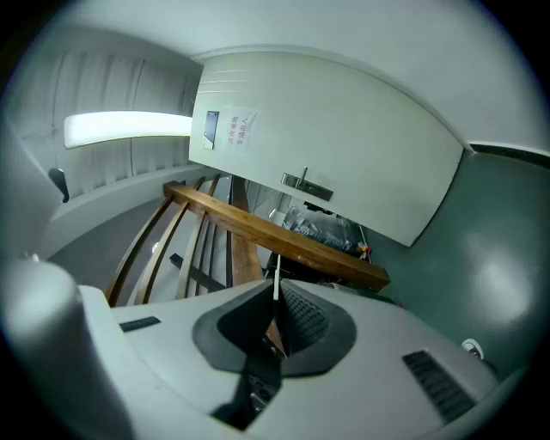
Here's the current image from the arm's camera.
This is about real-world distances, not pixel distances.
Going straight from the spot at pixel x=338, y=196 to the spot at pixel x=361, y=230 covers 115 cm.
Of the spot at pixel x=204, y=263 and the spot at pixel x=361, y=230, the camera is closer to the spot at pixel x=361, y=230.
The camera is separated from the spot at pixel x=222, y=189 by 329 cm.
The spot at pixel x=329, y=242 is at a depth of 141 cm.
